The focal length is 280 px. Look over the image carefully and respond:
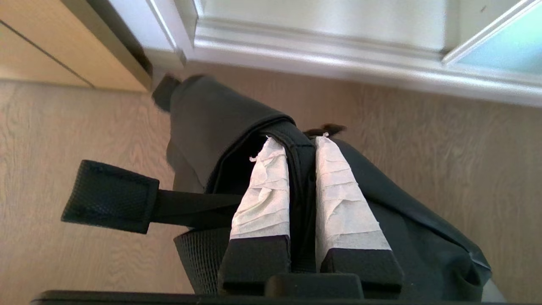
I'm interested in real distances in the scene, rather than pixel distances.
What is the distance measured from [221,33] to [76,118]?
1.591 ft

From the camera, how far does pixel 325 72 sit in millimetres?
835

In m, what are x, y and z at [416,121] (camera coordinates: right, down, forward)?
(0.454, -0.110, 0.857)

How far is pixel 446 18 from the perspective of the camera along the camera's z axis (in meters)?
0.836

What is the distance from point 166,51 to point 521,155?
1131 millimetres

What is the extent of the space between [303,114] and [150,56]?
47.4cm

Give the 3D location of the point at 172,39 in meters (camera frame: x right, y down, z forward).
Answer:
(-0.264, -0.312, 0.721)

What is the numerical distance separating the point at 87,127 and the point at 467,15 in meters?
1.152

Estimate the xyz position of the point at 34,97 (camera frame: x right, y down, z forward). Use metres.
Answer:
(-0.690, -0.172, 0.784)

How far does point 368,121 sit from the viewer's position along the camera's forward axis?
33.28 inches

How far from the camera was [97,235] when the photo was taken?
0.742 m

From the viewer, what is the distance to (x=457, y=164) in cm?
84.5

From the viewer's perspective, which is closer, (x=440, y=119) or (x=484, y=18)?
(x=484, y=18)

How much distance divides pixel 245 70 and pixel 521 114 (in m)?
0.900

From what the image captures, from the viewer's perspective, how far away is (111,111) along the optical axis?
31.03 inches

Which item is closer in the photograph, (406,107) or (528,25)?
(528,25)

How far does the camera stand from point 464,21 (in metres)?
0.808

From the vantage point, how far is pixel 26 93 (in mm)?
785

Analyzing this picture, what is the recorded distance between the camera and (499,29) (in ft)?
2.084

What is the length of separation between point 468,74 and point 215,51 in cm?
75.1
